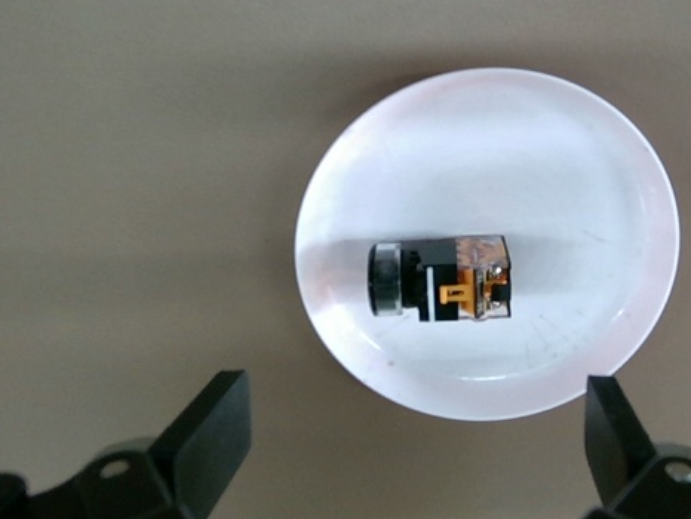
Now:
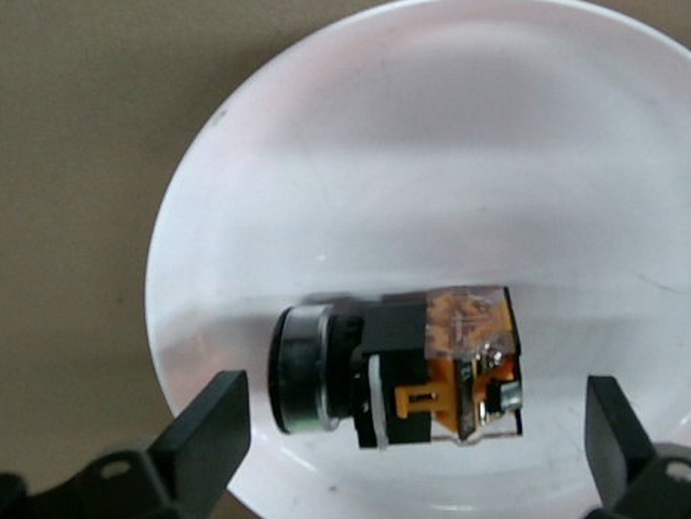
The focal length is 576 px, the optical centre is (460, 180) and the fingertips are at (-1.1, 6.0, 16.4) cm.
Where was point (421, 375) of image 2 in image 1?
[454, 280]
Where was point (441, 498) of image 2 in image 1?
[458, 372]
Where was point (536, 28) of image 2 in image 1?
[523, 85]
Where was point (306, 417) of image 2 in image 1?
[388, 306]
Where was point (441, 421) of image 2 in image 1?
[464, 308]
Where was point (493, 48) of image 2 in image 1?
[499, 95]
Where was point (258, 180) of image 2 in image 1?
[358, 168]
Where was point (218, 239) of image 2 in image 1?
[332, 203]
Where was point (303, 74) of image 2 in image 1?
[390, 110]
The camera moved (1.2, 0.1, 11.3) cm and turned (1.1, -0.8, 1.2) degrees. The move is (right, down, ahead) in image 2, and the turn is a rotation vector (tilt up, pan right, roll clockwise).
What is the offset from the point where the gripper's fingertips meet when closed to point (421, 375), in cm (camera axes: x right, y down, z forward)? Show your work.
Match in image 1: (454, 280)
Lens distortion: small
Without the rotation = (454, 280) rotated by (-1.1, 0.8, -1.2) degrees = (464, 291)
Shift in y = 291 - 375 = -84 px
Pixels from centre = 291 - 180 = 111 px
Depth = (focal length * move down - pixels from centre * move ahead) / shift = (576 * 0.1 - 111 * 11.3) / (-84) = (57.6 - 1254.3) / (-84) = -1196.7 / (-84) = 14.2 cm
Right of the camera = (x - centre x) * depth / focal length = (421 - 460) * 14.2 / 576 = -1.0 cm
Down from the camera = (y - centre y) * depth / focal length = (375 - 180) * 14.2 / 576 = 4.8 cm
Offset = (right, down, depth) - fingertips = (-1.0, 4.8, 14.2) - (-1.1, 6.0, 16.4) = (0.1, -1.2, -2.2) cm
Between the fingers? maybe
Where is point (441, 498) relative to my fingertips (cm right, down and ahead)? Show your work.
Match in image 1: (458, 372)
Lens distortion: small
Without the rotation = (458, 372) rotated by (-1.1, 0.8, -1.2) degrees = (470, 384)
Shift in y = 384 - 498 = -114 px
Pixels from centre = 384 - 180 = 204 px
Depth = (focal length * move down - pixels from centre * move ahead) / shift = (576 * 0.1 - 204 * 11.3) / (-114) = (57.6 - 2305.2) / (-114) = -2247.6 / (-114) = 19.7 cm
Right of the camera = (x - centre x) * depth / focal length = (441 - 460) * 19.7 / 576 = -0.6 cm
Down from the camera = (y - centre y) * depth / focal length = (498 - 180) * 19.7 / 576 = 10.9 cm
Offset = (right, down, depth) - fingertips = (-0.6, 10.9, 19.7) - (-1.1, 6.0, 16.4) = (0.5, 4.9, 3.3) cm
Between the fingers? no
